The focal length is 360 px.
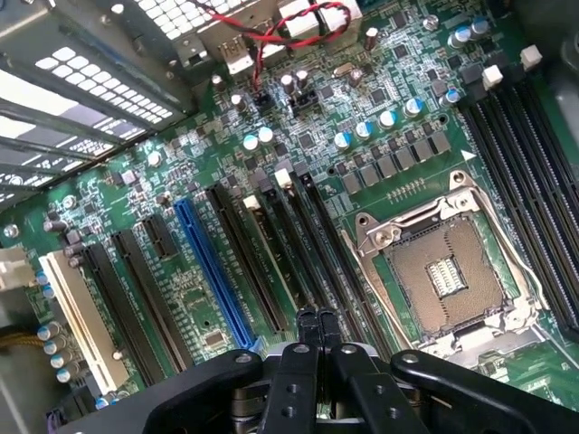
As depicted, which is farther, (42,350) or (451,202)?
(42,350)

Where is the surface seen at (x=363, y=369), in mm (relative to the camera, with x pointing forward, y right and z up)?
(99, 21, -41)

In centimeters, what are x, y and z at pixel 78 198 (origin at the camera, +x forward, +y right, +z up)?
(21.0, -12.5, 1.3)

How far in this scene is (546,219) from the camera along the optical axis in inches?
7.34

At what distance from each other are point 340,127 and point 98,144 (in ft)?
0.430

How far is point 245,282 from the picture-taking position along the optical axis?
20.5cm

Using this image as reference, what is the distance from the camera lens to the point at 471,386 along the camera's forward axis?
0.088 m

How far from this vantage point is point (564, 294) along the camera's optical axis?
19.1 centimetres

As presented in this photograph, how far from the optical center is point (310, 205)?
0.200 meters

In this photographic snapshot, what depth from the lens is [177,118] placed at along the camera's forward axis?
0.656 ft

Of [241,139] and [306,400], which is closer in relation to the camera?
[306,400]

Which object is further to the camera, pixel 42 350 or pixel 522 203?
pixel 42 350

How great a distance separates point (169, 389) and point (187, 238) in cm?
11.8

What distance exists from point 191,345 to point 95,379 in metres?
0.055

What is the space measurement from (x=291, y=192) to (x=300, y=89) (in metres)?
0.058

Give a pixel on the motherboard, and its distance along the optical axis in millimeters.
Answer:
(298, 182), 199 millimeters

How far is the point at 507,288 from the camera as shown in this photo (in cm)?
19.3

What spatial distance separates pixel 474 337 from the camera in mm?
192
